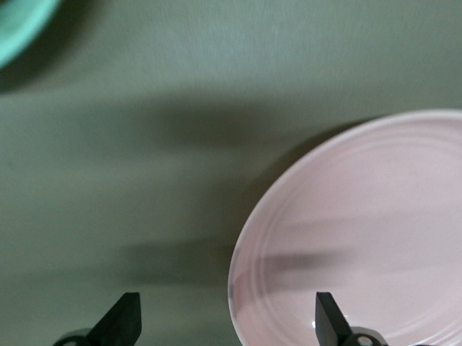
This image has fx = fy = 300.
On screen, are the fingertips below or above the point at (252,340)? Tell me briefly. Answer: The fingertips appear above the point at (252,340) in the picture.
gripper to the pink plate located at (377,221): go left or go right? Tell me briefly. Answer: Right, judging by the image.
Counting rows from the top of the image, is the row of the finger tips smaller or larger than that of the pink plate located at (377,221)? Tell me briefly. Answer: The row number is larger for the finger tips.
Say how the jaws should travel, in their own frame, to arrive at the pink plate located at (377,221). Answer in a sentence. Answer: It's 88 mm to the right, 40 mm up and 17 mm forward.
